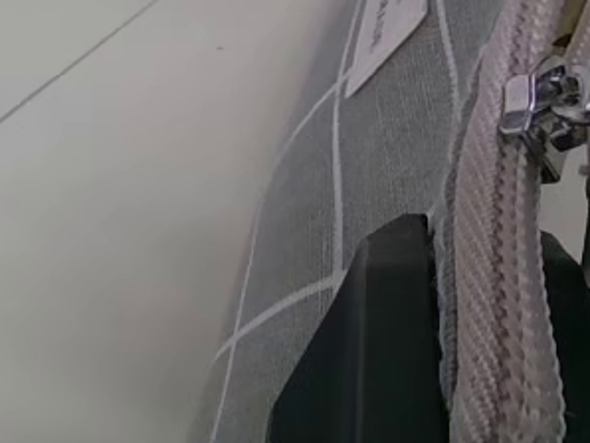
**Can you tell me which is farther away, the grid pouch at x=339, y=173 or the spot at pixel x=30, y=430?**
spot at pixel x=30, y=430

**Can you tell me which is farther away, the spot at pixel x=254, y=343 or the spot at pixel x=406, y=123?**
spot at pixel x=254, y=343

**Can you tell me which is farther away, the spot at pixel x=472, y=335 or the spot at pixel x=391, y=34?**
spot at pixel x=391, y=34

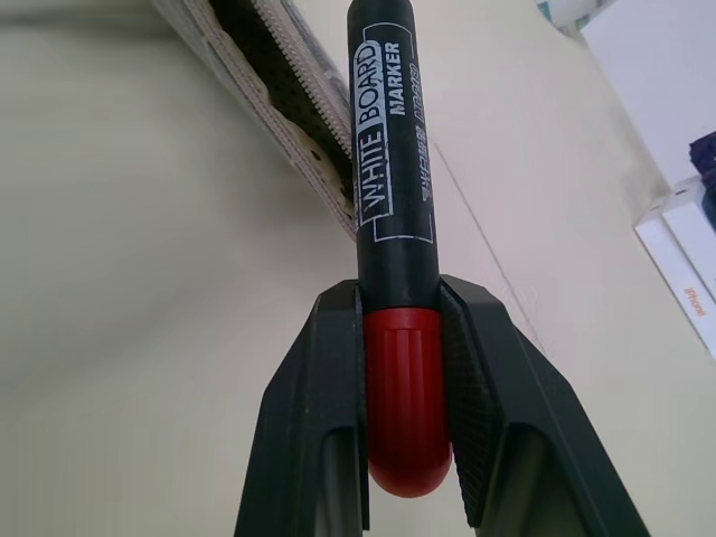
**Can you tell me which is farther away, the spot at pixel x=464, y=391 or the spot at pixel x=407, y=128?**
spot at pixel x=407, y=128

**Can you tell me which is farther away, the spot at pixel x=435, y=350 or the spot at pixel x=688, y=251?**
spot at pixel x=688, y=251

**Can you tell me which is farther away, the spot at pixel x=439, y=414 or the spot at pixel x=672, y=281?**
spot at pixel x=672, y=281

